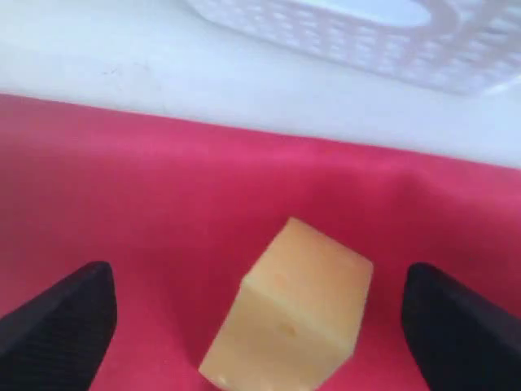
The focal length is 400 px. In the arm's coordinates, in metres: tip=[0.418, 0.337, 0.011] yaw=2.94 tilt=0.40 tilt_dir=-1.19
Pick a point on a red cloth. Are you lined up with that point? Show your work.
Red cloth: pixel (172, 199)
Going straight down, the gripper lands at: (264, 292)
Error right in the picture ≈ -0.039 m
Error up in the picture ≈ 0.025 m
Picture right, in the arm's axes = (cos(yaw), sin(yaw)) = (cos(2.94), sin(2.94)) = (-0.980, 0.200)
Picture up, in the arm's axes = (-sin(yaw), cos(yaw)) = (-0.200, -0.980)
Move = error right × picture right + error up × picture up = -0.039 × (-0.980, 0.200) + 0.025 × (-0.200, -0.980) = (0.033, -0.032) m
New position = tip + move = (0.418, 0.337) + (0.033, -0.032) = (0.451, 0.305) m
Distance to move = √(0.033² + (-0.032)²) = 0.046 m
Lined up (within 0.02 m)? 0.046 ≥ 0.02, so no
